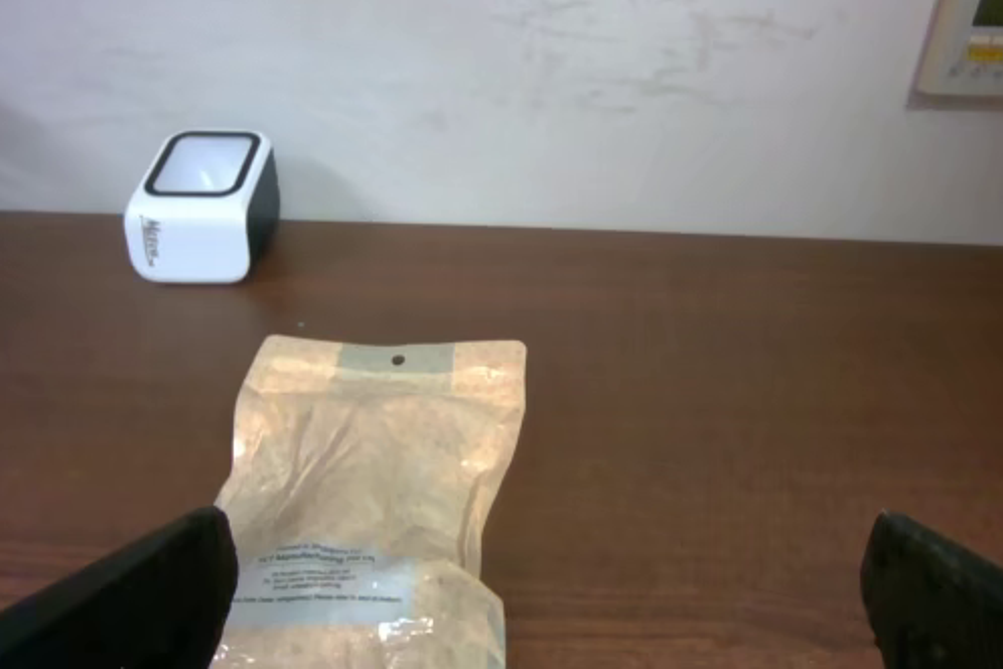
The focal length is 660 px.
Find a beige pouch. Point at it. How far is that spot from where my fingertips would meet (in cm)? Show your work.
Where the fingertips would meet: at (544, 544), depth ≈ 9.5 cm
Beige pouch: at (375, 426), depth ≈ 33.1 cm
Forward = object depth - fingertip depth = 33.1 - 9.5 = 23.6 cm
Right of the fingertips ≈ -8.6 cm
Down from the fingertips ≈ 2.7 cm
Distance = √(forward² + right² + down²) = √(23.6² + (-8.6)² + 2.7²) = 25.3 cm
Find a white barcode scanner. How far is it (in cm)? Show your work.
Position in the image: (200, 218)
Edge pixels: (127, 207), (278, 207)
Size in the image = 278 - 127 = 151 px
Physical size ≈ 11.8 cm
Depth = focal length × physical size / size in the image = 660 × 11.8 / 151 = 51.6 cm
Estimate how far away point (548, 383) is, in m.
0.411
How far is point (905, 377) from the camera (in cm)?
43.2
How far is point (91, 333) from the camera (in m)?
0.445
